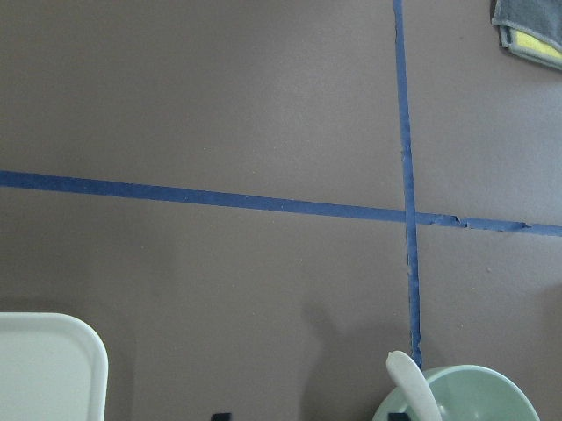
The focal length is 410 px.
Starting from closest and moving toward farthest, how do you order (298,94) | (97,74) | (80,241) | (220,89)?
(80,241), (97,74), (220,89), (298,94)

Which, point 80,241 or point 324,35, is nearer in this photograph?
point 80,241

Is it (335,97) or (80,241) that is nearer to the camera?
(80,241)

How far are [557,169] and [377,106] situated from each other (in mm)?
212

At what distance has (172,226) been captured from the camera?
0.913ft

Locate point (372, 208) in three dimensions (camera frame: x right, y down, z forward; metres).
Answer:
(0.075, -0.003, 0.333)

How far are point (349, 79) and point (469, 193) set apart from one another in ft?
0.49

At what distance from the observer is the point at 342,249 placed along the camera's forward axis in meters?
0.32

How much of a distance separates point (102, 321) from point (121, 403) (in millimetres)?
52

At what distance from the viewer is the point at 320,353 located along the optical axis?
0.30m

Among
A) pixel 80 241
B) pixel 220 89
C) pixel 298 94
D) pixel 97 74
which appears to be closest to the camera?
pixel 80 241

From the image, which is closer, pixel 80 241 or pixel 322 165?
pixel 80 241

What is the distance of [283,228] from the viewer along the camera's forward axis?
0.30 m

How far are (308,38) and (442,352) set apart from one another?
0.28 meters

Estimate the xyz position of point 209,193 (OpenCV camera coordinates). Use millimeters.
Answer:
(-51, -13, 290)

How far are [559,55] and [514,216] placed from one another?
0.20 meters

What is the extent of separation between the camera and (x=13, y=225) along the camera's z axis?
0.25m

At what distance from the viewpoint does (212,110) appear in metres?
0.30

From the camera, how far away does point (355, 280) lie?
316 millimetres

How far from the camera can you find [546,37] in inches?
16.93

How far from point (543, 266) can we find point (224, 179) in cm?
31.0

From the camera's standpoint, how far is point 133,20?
295 millimetres

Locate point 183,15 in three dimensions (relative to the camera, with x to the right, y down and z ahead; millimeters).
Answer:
(-73, -149, 308)
